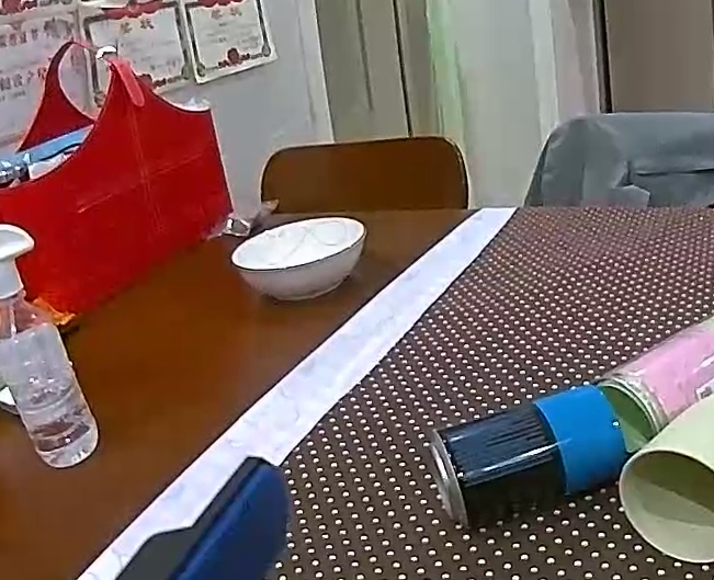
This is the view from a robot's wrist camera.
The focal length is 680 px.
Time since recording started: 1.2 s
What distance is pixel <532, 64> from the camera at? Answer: 2384 millimetres
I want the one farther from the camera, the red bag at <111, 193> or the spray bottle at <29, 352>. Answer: The red bag
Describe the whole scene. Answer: A brown table is partly covered by a dark cloth with light dots and a pale border. A red bag, a clear pump-top bottle and a white bowl are on the bare wood, while a black and blue cylinder, a pink container and a pale green cup-like object lie on the cloth. Behind the table are a wooden chair, grey fabric over what looks like another seat, and certificates on the wall.
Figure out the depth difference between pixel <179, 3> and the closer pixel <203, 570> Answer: 1201 millimetres
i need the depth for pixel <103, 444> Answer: 585 millimetres
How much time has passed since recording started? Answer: 1.2 seconds
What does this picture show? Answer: It shows a wooden table partly covered by a dotted brown cloth, with a red bag, a bowl, a clear bottle and some cylindrical containers on it.
